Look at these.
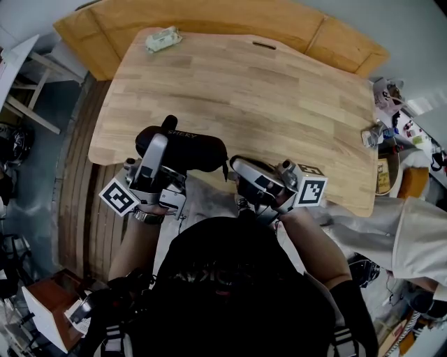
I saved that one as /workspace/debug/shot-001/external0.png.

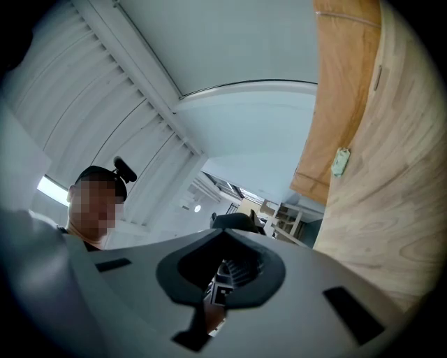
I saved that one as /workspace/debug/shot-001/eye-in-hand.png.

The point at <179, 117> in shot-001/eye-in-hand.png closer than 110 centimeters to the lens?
no
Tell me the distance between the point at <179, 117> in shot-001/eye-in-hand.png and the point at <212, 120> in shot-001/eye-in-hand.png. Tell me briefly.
roughly 71.5 centimeters
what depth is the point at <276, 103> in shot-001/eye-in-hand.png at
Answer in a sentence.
It's roughly 58.0 centimeters from the lens.
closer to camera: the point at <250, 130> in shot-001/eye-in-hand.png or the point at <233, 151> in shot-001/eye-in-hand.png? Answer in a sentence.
The point at <250, 130> in shot-001/eye-in-hand.png is closer.
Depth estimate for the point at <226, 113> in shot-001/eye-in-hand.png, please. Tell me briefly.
Close to 95.5 centimeters.
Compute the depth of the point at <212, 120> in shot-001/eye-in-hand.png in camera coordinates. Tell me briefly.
115.1 centimeters or so.
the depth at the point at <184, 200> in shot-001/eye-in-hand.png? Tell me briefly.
478.7 centimeters from the camera.
